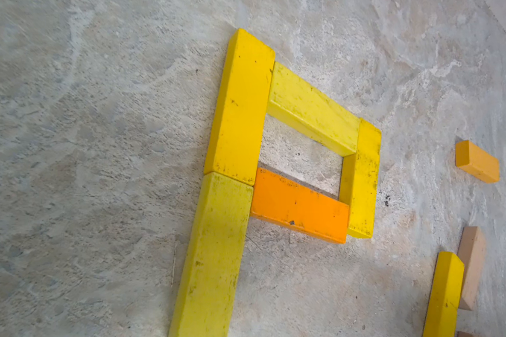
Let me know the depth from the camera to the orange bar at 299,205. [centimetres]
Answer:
Approx. 18.8 cm.
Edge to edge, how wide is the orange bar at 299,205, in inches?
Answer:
Approx. 1.1 in.
